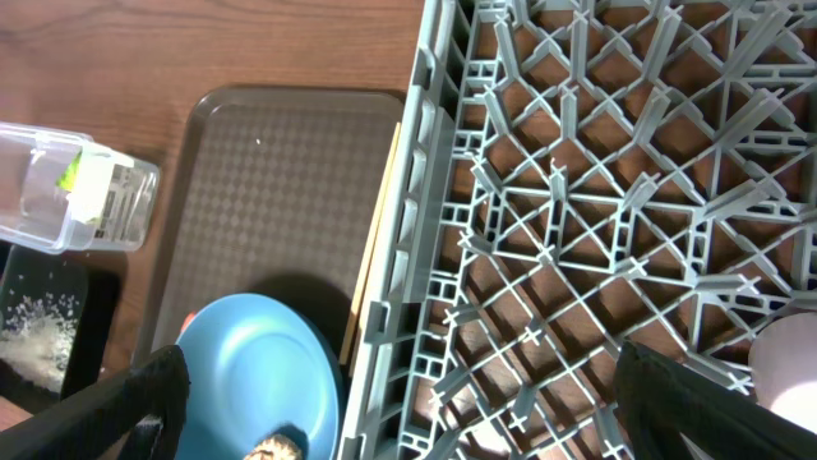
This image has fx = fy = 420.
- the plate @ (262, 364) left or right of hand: left
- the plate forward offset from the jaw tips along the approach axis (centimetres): 25
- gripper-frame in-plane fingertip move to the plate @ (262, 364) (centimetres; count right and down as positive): (-15, 23)
